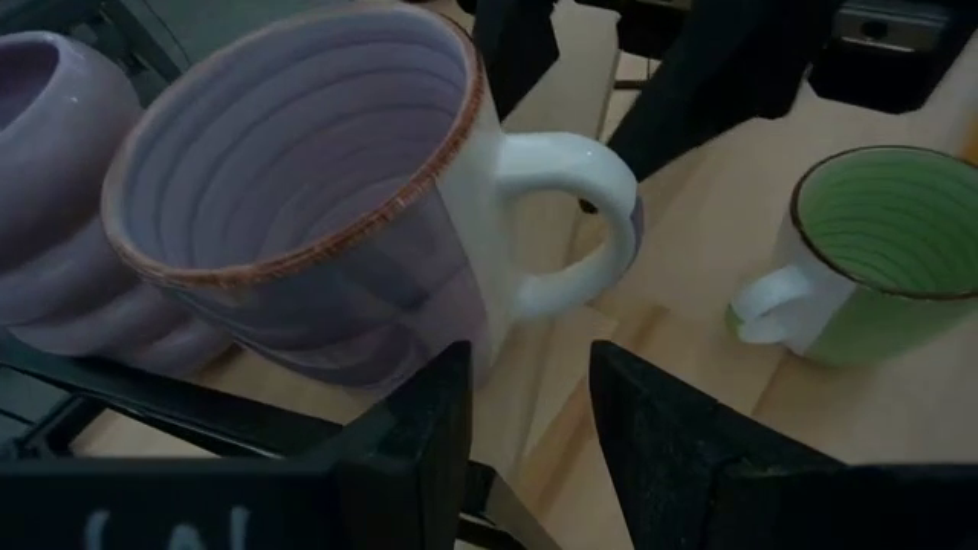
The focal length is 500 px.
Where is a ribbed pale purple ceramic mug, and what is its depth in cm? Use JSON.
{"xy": [321, 170], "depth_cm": 14.1}
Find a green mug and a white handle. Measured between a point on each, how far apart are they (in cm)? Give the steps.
Green mug: at (871, 287), depth ~ 20.1 cm
White handle: at (783, 284), depth ~ 22.8 cm
Gap across the image ~ 2.1 cm
Depth gap = 22.8 - 20.1 = 2.7 cm
Distance = sqrt(gap across the image**2 + depth gap**2) = sqrt(2.1**2 + 2.7**2) = 3.4 cm
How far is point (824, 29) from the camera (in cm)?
13.0
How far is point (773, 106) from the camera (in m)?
0.15
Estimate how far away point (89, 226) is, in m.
0.14
